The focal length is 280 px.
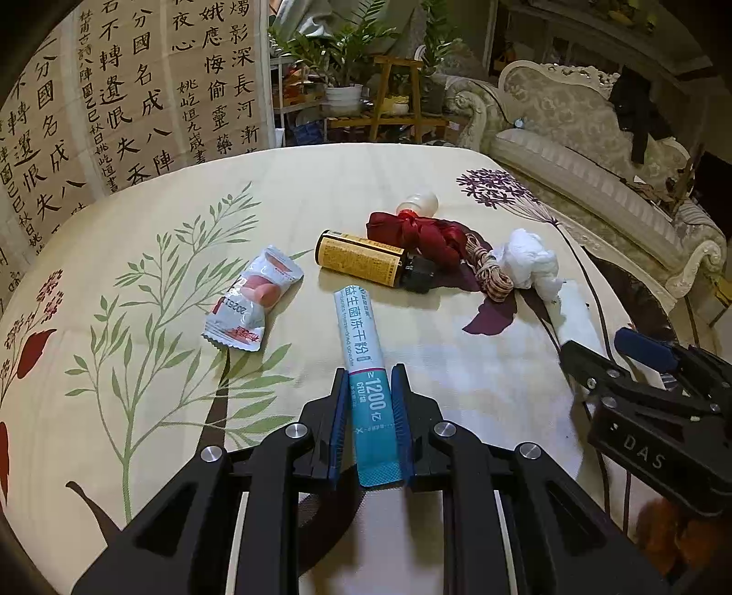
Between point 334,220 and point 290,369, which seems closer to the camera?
point 290,369

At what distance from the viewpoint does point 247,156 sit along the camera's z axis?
12.54 inches

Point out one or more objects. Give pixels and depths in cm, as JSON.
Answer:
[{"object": "small white bottle", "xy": [419, 202], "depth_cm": 19.5}, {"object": "black cap", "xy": [418, 274], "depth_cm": 15.6}, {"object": "crumpled red cloth", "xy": [421, 234], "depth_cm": 16.1}]

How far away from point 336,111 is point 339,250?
1.075 meters

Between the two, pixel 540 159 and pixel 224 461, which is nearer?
pixel 224 461

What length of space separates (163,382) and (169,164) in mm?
831

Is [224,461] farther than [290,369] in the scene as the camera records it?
No

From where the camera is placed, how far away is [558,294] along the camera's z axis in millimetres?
163

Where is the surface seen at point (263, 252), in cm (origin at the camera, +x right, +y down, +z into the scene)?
(-6.4, -3.3, 15.9)

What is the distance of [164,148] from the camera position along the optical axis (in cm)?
55.5

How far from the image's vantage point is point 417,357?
0.139 metres

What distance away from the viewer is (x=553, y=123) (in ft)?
4.171

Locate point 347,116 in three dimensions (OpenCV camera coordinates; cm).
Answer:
(-8.8, -76.6, 93.6)

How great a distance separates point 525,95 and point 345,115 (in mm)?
1417

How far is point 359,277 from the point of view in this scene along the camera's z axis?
16.8 centimetres

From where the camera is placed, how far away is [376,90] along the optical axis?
2.908 ft

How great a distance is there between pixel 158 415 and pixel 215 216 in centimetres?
18.3

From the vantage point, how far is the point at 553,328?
15.2 cm
